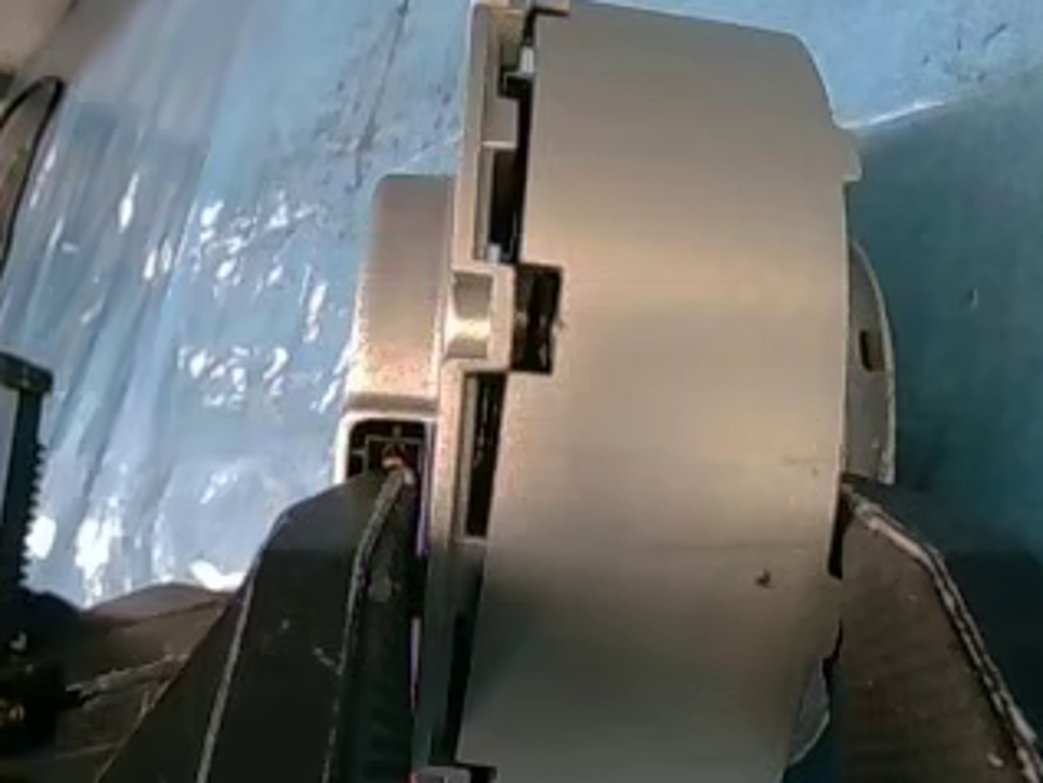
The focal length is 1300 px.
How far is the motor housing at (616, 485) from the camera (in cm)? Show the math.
Actual span ≈ 3.7 cm
Endpoints: (343, 440), (837, 522)
Span in pixels = √((837 − 343)² + (522 − 440)²) = 501 px
Depth = focal length × actual span / span in pixels = 1300 × 3.7 / 501 = 9.6 cm
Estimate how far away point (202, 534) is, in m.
0.310
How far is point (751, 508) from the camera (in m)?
0.091
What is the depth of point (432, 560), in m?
0.094
